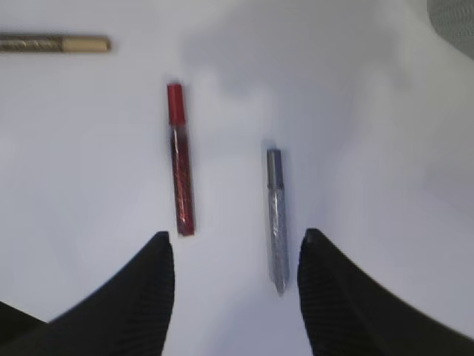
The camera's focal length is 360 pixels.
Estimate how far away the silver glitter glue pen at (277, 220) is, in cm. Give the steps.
Physical size ≈ 13.1 cm
Endpoints: (275, 149), (281, 295)
Apparent size = √((281 - 275)² + (295 - 149)²) = 146 px
Depth = focal length · physical size / apparent size = 360 · 13.1 / 146 = 32.3 cm
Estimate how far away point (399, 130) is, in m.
0.309
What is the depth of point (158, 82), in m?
0.297
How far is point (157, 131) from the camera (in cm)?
30.2
